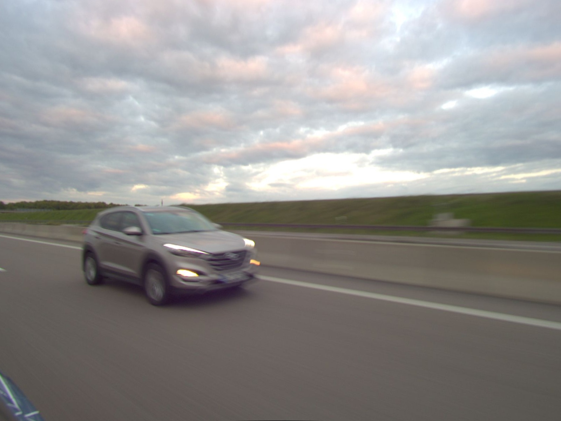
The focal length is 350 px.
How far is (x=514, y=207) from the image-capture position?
85.2ft

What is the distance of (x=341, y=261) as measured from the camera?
26.6 ft

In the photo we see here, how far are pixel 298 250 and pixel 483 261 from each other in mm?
4204

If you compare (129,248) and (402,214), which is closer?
(129,248)

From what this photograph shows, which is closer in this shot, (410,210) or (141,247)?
(141,247)

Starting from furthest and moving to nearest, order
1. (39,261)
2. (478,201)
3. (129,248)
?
(478,201)
(39,261)
(129,248)

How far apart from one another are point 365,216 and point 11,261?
27.6 m

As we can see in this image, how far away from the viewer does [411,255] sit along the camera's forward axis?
7.02 meters

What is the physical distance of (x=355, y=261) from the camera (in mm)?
7840

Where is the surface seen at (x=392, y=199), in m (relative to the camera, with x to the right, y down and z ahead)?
(10.94, -1.06, 34.21)

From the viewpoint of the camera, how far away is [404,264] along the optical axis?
716 centimetres

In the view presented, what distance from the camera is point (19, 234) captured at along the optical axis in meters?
27.7

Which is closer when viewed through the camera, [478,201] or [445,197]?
[478,201]

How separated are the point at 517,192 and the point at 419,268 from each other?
25588mm

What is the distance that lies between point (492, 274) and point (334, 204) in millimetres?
31950

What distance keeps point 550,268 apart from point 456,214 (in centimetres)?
2430

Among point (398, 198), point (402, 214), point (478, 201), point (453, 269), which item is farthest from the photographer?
point (398, 198)

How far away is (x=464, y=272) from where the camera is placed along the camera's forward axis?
638 cm

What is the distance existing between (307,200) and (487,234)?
823 inches

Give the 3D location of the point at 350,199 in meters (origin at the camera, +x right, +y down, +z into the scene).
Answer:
(7.59, -1.21, 37.99)

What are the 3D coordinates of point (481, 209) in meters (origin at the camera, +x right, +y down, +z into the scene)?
(15.64, -0.04, 27.11)

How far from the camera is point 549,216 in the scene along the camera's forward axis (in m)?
23.6

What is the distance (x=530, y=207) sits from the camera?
82.7 ft
